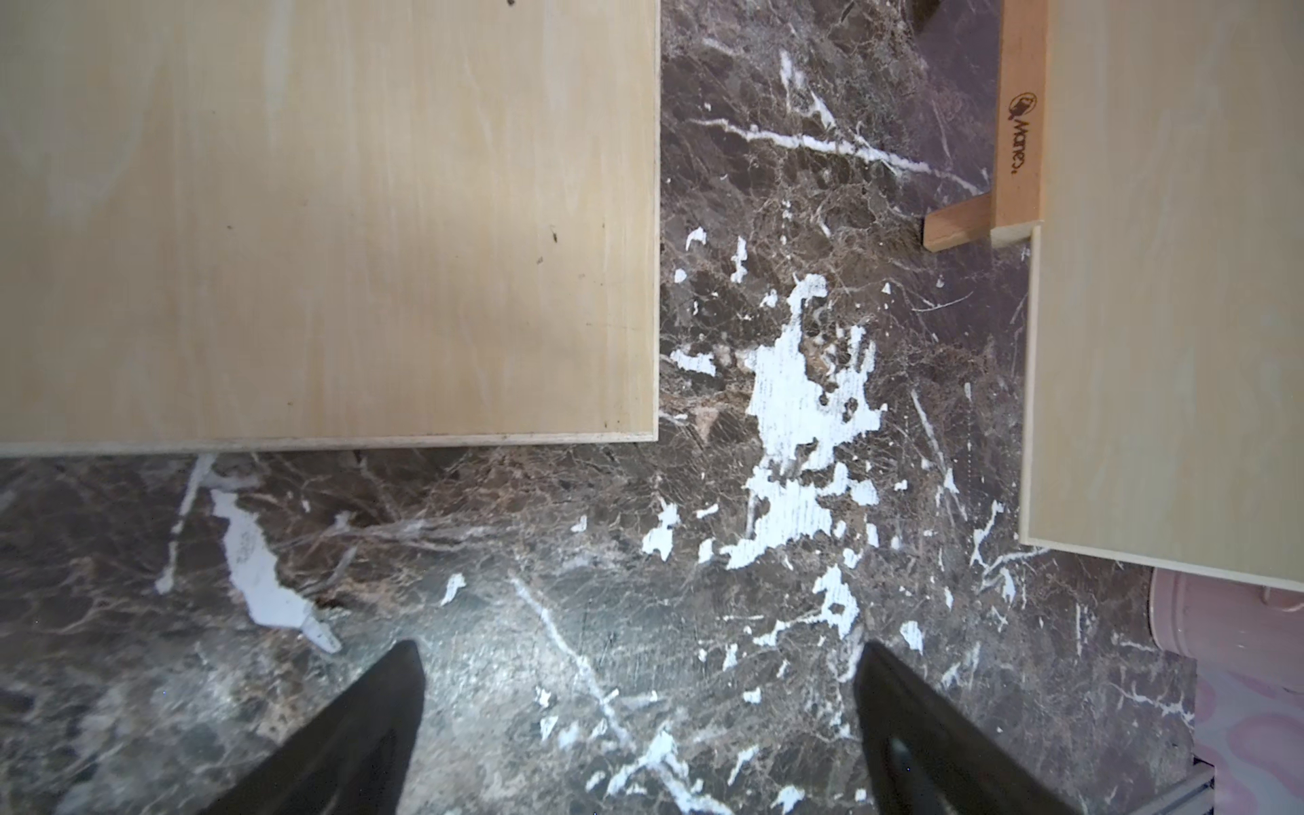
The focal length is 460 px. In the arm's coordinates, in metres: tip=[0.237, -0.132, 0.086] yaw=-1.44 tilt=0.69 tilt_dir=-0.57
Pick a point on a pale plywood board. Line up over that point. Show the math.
Pale plywood board: pixel (328, 205)
Where the gripper would land: (533, 563)
Error right in the image ≈ -0.063 m
Error up in the image ≈ 0.105 m
Image right, in the arm's axes = (cos(yaw), sin(yaw)) = (cos(-1.44), sin(-1.44)) = (0.130, -0.991)
Image up, in the arm's axes = (-sin(yaw), cos(yaw)) = (0.991, 0.130)
Move = error right × image right + error up × image up = -0.063 × (0.130, -0.991) + 0.105 × (0.991, 0.130) = (0.096, 0.076) m
Target = tip + move = (0.237, -0.132) + (0.096, 0.076) = (0.333, -0.056) m
Distance to move = √(0.096² + 0.076²) = 0.122 m
Lined up to begin with (within 0.02 m)? 0.122 ≥ 0.02, so no
